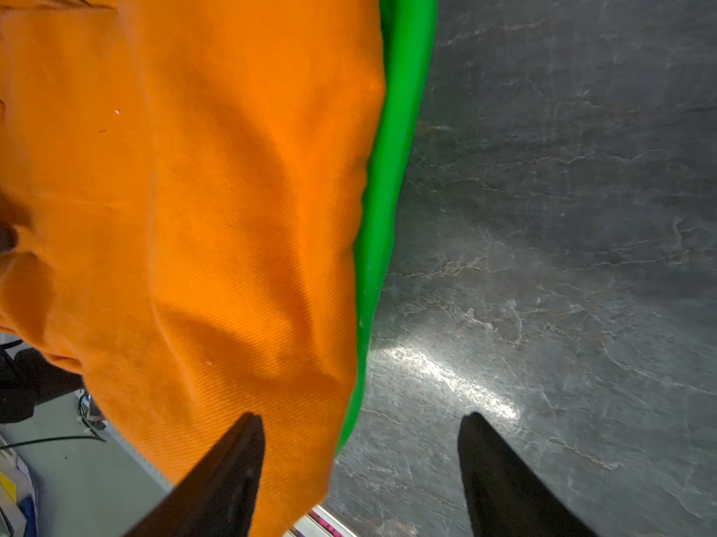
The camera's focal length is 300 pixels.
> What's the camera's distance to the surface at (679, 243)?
6 inches
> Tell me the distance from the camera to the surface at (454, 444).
8 inches
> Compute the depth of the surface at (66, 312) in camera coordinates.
8 inches
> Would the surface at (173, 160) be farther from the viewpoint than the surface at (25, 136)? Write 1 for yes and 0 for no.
0
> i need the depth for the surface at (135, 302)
7 inches
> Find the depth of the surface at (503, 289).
7 inches
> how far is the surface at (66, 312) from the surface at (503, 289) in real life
11 inches
